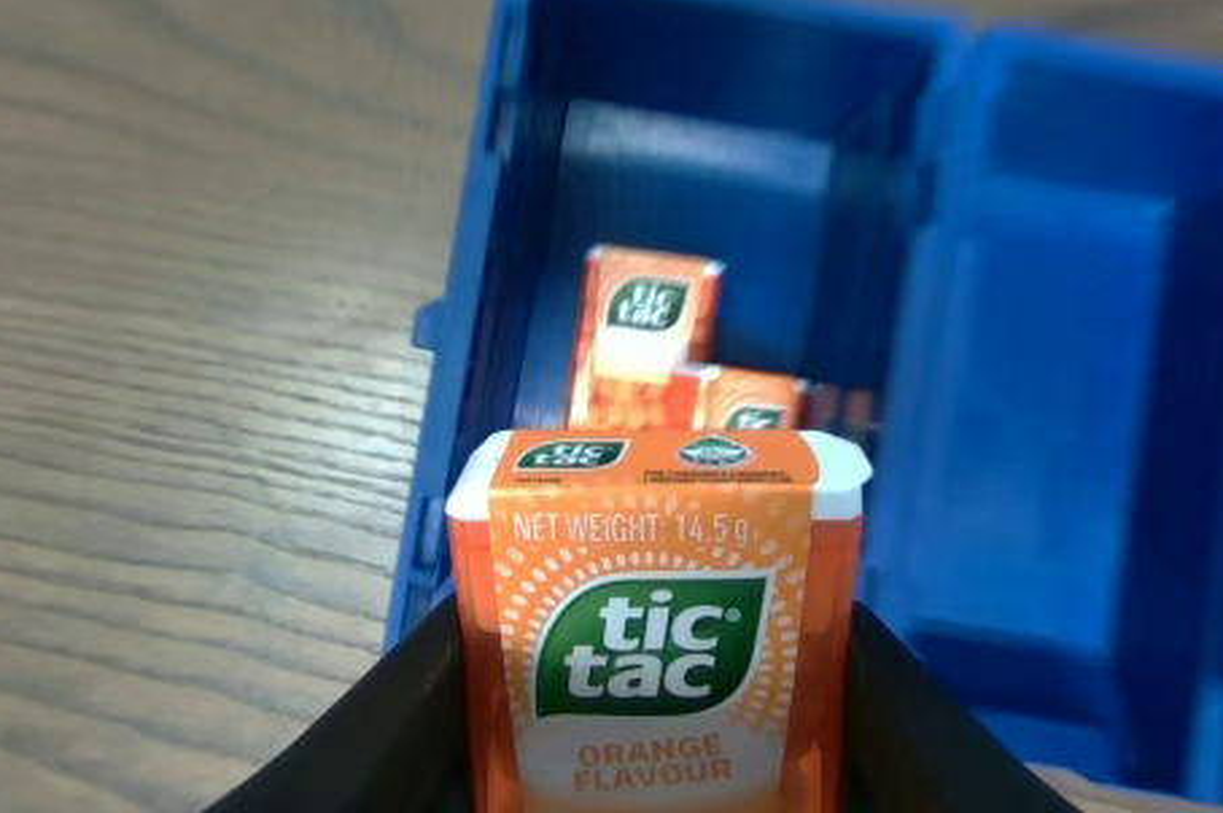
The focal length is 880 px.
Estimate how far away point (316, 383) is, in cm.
25.7
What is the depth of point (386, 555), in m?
0.255
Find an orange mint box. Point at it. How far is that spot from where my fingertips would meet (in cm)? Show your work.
Where the fingertips would meet: at (640, 653), depth ~ 9.6 cm
Orange mint box: at (661, 542), depth ~ 7.0 cm
Ahead = object depth - fingertip depth = 7.0 - 9.6 = -2.6 cm
Right of the fingertips ~ 0.2 cm
Down from the fingertips ~ -1.9 cm
Total distance = sqrt(ahead**2 + right**2 + down**2) = sqrt((-2.6)**2 + 0.2**2 + (-1.9)**2) = 3.2 cm
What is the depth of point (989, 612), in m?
0.254
